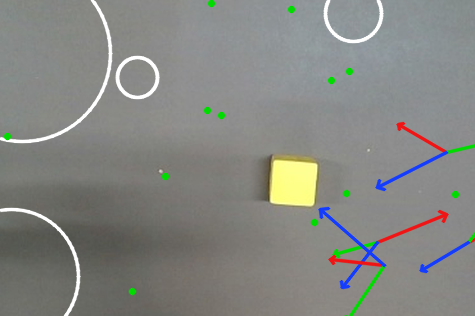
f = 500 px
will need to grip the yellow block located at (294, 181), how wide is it Measured across, the yellow block located at (294, 181) comes to 5.4 centimetres.
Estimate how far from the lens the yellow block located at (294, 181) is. The estimated depth of the yellow block located at (294, 181) from the camera is 55.2 centimetres.
